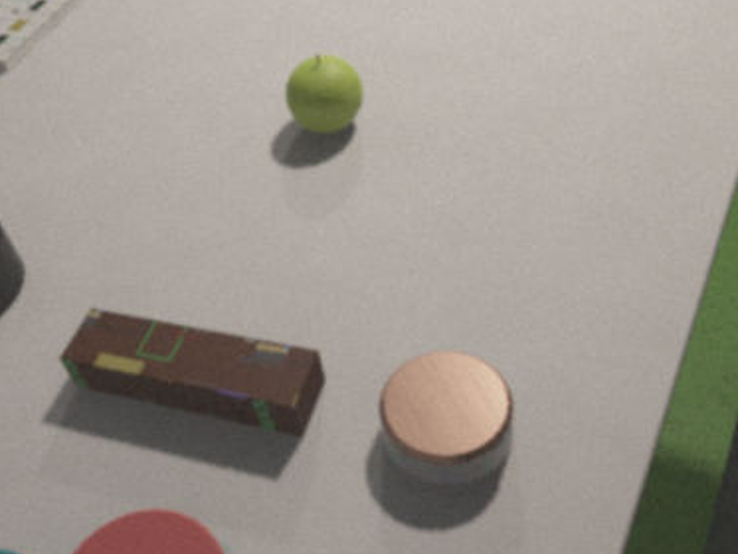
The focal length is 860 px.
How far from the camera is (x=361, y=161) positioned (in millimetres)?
772

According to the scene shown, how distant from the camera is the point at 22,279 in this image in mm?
717

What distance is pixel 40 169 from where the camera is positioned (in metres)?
0.821

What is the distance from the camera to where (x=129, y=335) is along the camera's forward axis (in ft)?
2.026

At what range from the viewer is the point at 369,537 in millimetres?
536

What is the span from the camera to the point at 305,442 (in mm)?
586

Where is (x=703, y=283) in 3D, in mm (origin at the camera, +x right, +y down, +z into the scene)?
(239, 5, 638)

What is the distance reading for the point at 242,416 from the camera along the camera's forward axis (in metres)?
0.591

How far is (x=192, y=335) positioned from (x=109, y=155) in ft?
0.964

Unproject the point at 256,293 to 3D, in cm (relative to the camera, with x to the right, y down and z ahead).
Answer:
(-9.0, 1.3, 68.1)

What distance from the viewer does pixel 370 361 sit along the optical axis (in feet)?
2.049

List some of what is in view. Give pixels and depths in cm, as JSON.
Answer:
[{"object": "book", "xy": [10, 20], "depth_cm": 99.4}, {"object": "can", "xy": [448, 418], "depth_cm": 54.5}]
